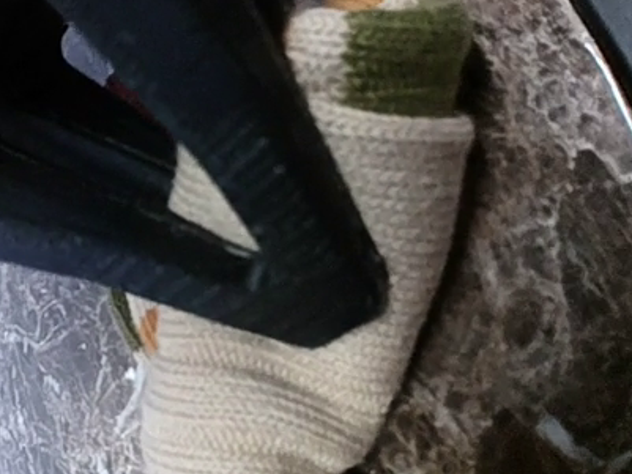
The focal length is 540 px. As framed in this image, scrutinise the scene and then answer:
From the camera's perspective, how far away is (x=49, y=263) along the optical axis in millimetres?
61

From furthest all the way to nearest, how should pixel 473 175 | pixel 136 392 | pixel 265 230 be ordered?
1. pixel 136 392
2. pixel 473 175
3. pixel 265 230

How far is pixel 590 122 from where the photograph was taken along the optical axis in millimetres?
69

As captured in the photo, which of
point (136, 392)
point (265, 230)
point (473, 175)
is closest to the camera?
point (265, 230)

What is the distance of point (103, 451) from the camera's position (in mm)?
155

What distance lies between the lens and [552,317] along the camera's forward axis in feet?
0.237

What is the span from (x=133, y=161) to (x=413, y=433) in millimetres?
62

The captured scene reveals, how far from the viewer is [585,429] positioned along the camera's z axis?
6.8cm

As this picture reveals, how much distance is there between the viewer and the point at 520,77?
0.076 metres

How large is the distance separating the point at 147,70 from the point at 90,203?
25mm

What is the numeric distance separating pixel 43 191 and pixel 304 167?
0.033 meters

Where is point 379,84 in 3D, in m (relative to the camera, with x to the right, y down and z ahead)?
(0.007, -0.017, 0.060)

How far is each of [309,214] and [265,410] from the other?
0.105 feet

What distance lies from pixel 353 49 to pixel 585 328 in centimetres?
4.9

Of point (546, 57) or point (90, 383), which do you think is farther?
point (90, 383)

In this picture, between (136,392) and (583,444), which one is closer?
(583,444)

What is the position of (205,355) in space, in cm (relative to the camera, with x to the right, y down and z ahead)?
(-1.6, 1.7, 7.6)

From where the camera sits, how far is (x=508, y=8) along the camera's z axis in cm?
7.6

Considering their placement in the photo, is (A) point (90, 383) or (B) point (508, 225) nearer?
(B) point (508, 225)

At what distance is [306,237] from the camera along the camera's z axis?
0.061m

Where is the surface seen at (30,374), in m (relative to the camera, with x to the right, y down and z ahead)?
(-0.116, 0.058, 0.197)

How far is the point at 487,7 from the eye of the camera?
0.079 m

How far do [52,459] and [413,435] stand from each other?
16.1cm
